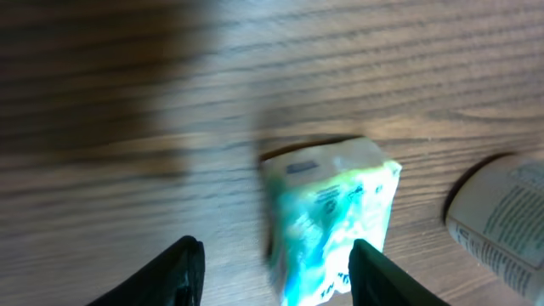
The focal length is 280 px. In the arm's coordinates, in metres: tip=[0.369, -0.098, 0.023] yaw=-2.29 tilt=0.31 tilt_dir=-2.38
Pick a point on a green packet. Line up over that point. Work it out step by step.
Green packet: at (331, 182)
Going straight down, the gripper lands at: (248, 195)
Error right in the image: about 0.027 m
Error up in the image: about 0.017 m
Image right, in the arm's axes = (cos(yaw), sin(yaw)) = (cos(-2.29), sin(-2.29)) = (-0.659, -0.752)
Image up, in the arm's axes = (-sin(yaw), cos(yaw)) = (0.752, -0.659)
Move = error right * image right + error up * image up = 0.027 * (-0.659, -0.752) + 0.017 * (0.752, -0.659) = (-0.005, -0.032) m
New position = tip + move = (0.369, -0.098) + (-0.005, -0.032) = (0.364, -0.130) m
Distance to move = sqrt((-0.005)^2 + (-0.032)^2) = 0.032 m
Already lined up (within 0.02 m)? 0.032 >= 0.02, so no
